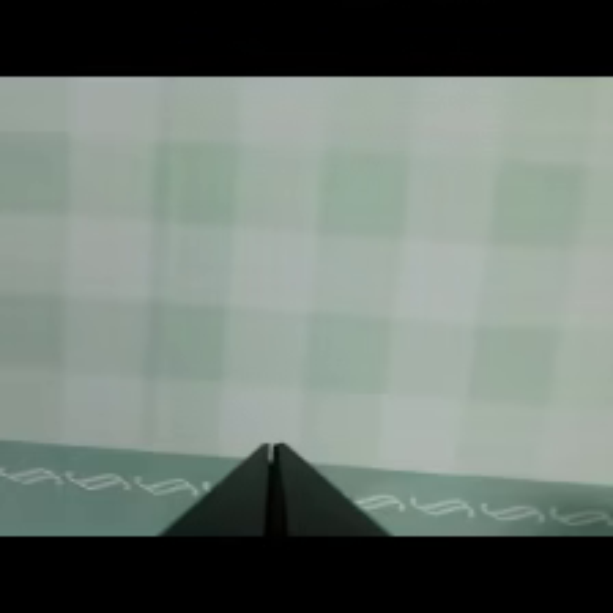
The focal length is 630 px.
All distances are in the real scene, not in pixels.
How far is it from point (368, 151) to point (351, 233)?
4.1cm

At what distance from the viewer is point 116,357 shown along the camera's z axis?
33.4 centimetres

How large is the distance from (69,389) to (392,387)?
0.172 m

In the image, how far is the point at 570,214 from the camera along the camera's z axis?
1.019 ft

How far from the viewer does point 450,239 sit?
316mm

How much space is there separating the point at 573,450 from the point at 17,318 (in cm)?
30.0

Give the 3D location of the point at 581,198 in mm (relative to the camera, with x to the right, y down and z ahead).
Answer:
(155, -70, 309)

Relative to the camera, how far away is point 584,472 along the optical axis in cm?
32.9

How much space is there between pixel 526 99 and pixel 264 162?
130mm

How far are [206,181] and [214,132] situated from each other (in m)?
0.024

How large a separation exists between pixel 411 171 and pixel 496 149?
0.138ft

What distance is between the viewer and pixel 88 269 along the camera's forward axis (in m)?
0.328

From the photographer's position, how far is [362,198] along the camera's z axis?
315 mm

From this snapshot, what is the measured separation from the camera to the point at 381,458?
0.335 m

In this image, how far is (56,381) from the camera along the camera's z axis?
338 mm

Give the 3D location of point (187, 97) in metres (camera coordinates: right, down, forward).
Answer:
(-0.039, -0.120, 0.310)

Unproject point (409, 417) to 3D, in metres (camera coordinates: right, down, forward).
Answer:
(0.075, 0.040, 0.330)

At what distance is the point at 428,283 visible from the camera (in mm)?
320
